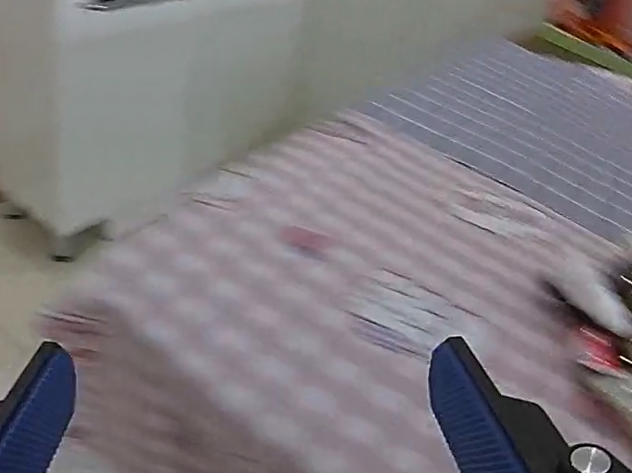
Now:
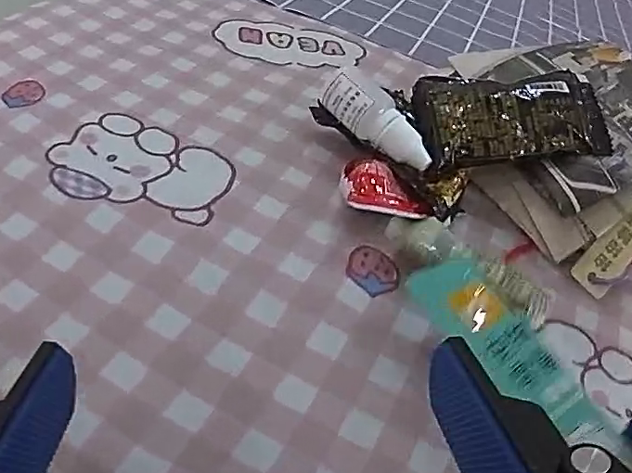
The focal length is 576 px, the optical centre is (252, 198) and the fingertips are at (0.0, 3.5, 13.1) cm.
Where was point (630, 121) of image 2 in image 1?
out of view
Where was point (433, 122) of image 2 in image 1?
[630, 299]
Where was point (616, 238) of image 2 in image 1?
out of view
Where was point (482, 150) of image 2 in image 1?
out of view
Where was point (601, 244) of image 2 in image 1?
out of view
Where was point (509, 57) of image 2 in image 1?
out of view
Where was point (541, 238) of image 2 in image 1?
out of view
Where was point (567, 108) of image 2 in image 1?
out of view
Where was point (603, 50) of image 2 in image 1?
out of view
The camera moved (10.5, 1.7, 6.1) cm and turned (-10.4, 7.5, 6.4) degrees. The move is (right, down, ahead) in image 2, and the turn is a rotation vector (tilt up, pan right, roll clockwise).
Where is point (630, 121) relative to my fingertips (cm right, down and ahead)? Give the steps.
Same point in image 1: out of view, so can't triangulate
Depth by eye ≈ 22.8 cm
Right of the camera ≈ 17.9 cm
Down from the camera ≈ -3.6 cm
Offset = (right, down, depth) - fingertips = (17.9, -3.6, 22.8) - (0.0, 3.5, 13.1) = (17.9, -7.1, 9.7) cm
Between the fingers? no
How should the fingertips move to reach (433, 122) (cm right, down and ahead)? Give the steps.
Same point in image 1: (630, 299)
Lens distortion: too large to triangulate
Depth by eye ≈ 25.5 cm
Right of the camera ≈ 8.4 cm
Down from the camera ≈ -3.5 cm
Offset = (right, down, depth) - fingertips = (8.4, -3.5, 25.5) - (0.0, 3.5, 13.1) = (8.4, -7.0, 12.4) cm
Between the fingers? no
